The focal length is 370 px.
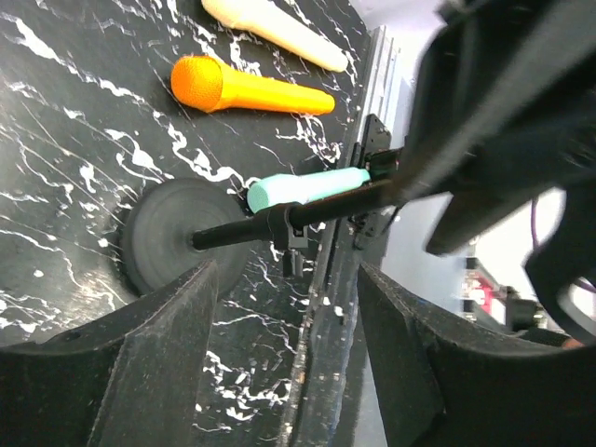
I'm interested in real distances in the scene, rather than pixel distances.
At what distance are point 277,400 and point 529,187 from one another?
37.5 centimetres

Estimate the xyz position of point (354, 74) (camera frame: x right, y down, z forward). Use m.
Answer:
(0.102, -0.245, 0.586)

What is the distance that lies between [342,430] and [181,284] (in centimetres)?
47.1

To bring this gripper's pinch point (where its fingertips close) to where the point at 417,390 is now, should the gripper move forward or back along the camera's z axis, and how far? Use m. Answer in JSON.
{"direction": "back", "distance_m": 0.070}

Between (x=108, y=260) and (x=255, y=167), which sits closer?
(x=108, y=260)

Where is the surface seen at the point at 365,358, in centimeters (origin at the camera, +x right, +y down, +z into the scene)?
(11.1, 19.7, 54.4)

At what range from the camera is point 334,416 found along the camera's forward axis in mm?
485

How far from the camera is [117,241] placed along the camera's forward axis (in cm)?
29.9

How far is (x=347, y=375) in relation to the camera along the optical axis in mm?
511

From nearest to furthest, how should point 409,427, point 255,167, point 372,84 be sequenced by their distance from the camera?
point 409,427 < point 255,167 < point 372,84

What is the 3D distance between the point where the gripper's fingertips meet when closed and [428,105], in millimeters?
90

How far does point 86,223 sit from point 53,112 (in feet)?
0.283

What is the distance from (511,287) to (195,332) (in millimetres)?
1207

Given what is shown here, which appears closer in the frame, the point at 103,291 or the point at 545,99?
the point at 545,99

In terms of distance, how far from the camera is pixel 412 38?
0.682 metres

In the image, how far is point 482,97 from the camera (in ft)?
0.396

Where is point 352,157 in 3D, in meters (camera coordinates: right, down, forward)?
(0.094, -0.105, 0.559)

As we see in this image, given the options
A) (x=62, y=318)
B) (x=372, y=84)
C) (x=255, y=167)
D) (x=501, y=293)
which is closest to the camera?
(x=62, y=318)

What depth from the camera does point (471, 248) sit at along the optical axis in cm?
92.7

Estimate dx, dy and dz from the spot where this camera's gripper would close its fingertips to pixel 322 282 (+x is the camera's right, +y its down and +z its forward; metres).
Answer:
(0.044, 0.057, 0.343)

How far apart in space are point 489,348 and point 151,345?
0.225ft

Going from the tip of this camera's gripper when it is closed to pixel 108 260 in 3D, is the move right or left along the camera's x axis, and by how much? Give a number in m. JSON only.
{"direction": "left", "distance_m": 0.145}

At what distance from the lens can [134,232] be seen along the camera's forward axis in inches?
11.90

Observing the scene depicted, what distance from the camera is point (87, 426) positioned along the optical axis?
0.061 metres

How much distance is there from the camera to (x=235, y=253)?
0.377m

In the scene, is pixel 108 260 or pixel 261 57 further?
pixel 261 57

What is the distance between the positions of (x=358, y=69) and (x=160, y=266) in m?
0.465
